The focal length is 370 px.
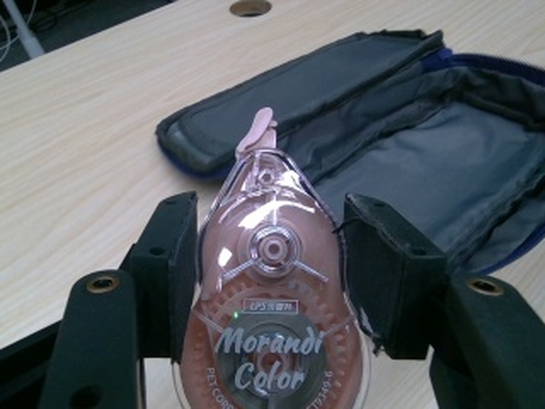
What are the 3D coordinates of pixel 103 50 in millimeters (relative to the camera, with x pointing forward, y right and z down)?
(380, -181, -165)

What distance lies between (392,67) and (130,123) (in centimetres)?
20.8

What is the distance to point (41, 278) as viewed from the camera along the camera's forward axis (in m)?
0.213

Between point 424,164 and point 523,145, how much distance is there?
2.65 inches

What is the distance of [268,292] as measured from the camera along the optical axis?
83 millimetres

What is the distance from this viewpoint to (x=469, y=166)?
252 mm

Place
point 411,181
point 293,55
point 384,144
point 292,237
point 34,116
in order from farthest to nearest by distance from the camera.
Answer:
1. point 293,55
2. point 34,116
3. point 384,144
4. point 411,181
5. point 292,237

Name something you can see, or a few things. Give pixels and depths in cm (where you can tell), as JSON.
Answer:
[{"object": "case", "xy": [424, 145], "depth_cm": 26.8}, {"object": "pink see-through correction tape roller", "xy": [271, 290]}]

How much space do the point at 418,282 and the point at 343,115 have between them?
204 mm

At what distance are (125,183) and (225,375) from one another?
214 millimetres

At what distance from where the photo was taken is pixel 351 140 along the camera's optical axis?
267 millimetres

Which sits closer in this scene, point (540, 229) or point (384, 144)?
point (540, 229)

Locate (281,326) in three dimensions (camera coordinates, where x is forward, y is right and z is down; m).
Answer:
(0.079, 0.002, 0.026)

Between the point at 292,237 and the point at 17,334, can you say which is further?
the point at 17,334

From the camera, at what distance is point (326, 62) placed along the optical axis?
30.2 cm

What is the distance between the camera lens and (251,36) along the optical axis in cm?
38.8

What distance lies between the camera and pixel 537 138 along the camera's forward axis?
0.868ft

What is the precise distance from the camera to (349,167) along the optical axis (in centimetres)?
25.7
